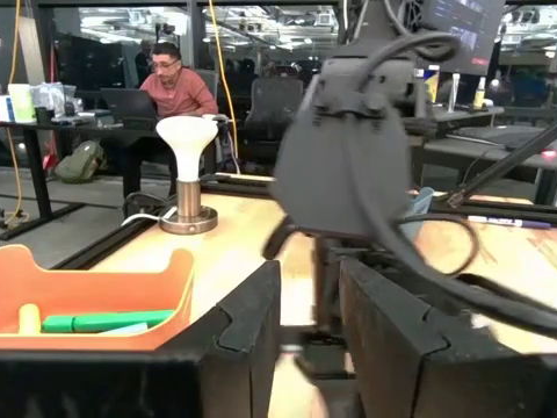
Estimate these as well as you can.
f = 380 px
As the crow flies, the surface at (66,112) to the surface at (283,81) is 176 centimeters.
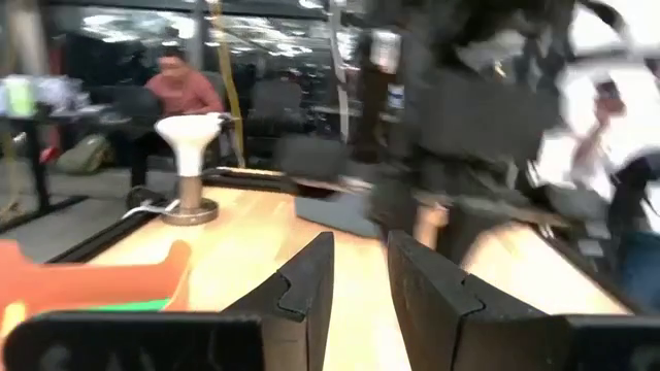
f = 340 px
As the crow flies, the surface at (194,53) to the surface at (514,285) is 376 centimeters.
